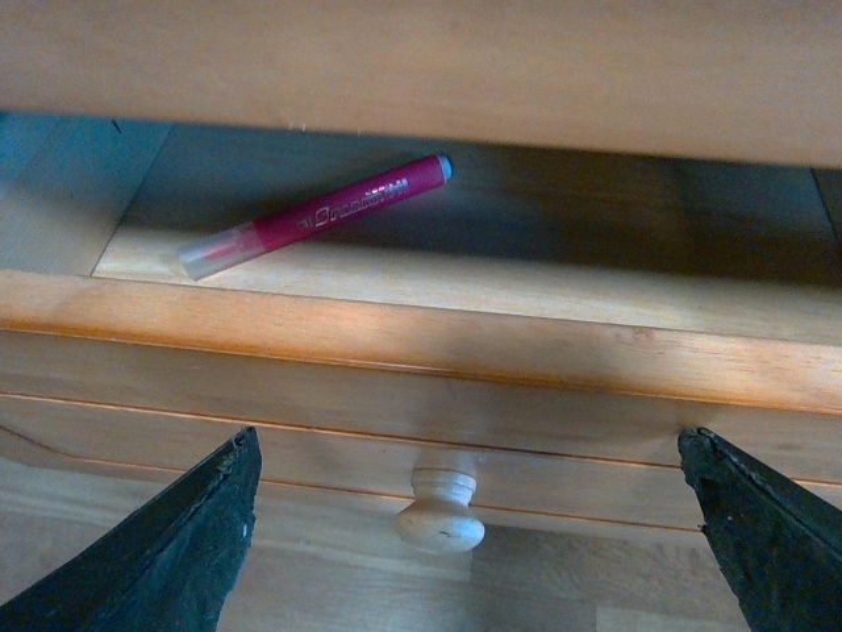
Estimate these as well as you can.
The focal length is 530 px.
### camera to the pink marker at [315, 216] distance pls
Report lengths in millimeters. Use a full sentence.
The distance from the camera to the pink marker at [315, 216] is 232 mm.

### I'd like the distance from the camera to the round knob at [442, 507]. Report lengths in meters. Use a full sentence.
The distance from the camera to the round knob at [442, 507] is 0.13 m.

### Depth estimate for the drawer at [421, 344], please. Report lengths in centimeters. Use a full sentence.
The z-distance from the camera to the drawer at [421, 344] is 9 cm.

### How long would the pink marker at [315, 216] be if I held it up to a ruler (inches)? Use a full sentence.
Lengthwise, the pink marker at [315, 216] comes in at around 5 in.

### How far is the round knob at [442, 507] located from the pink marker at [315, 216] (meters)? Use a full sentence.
The actual distance between the round knob at [442, 507] and the pink marker at [315, 216] is close to 0.15 m.

